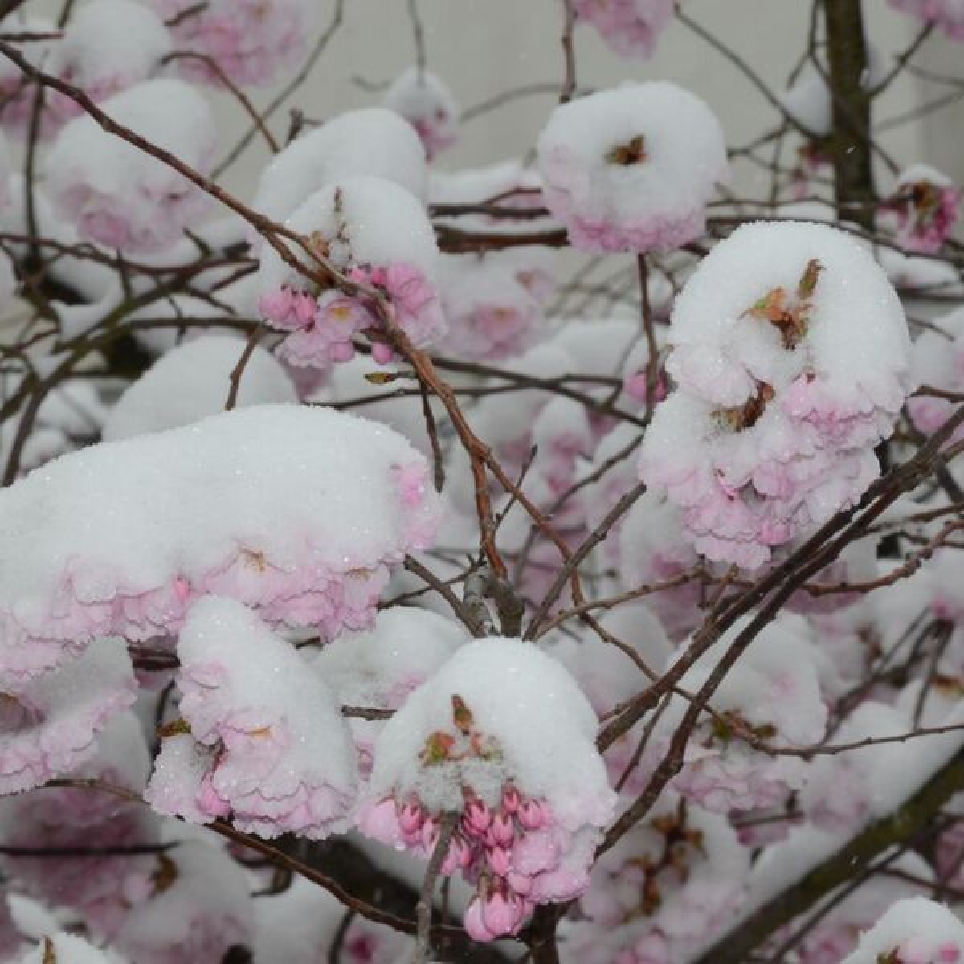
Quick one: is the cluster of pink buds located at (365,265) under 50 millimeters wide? No
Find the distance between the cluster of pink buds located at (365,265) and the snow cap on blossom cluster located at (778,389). 311 millimeters
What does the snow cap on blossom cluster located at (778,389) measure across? 82 millimeters
